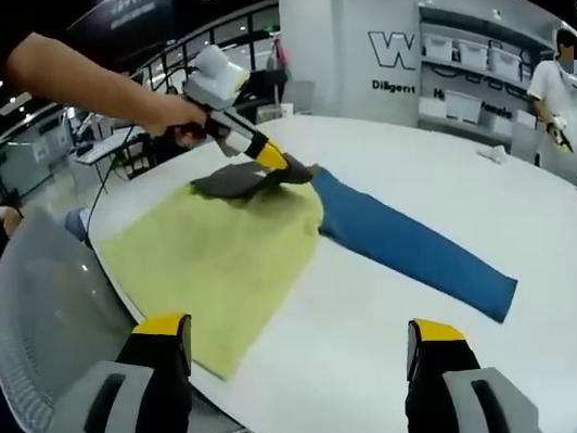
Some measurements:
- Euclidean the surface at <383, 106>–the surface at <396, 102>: 6.8 inches
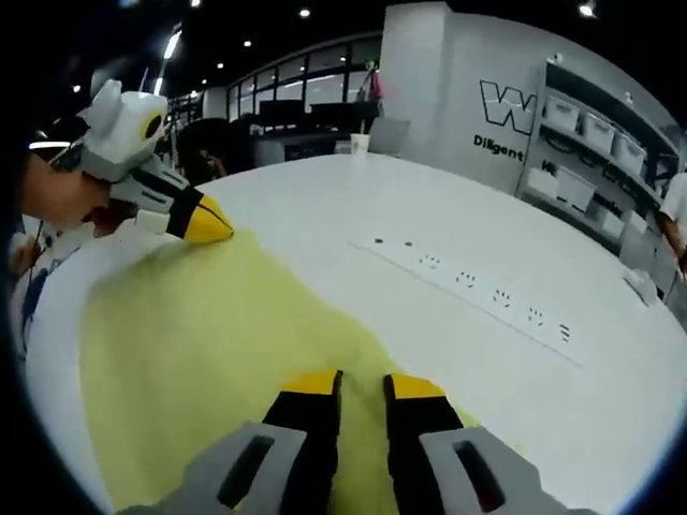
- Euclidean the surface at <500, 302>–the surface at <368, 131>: 93.8 inches
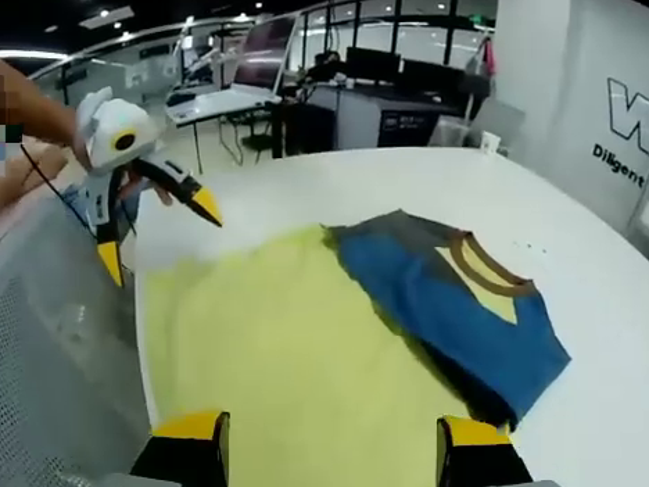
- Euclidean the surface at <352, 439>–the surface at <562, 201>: 36.1 inches
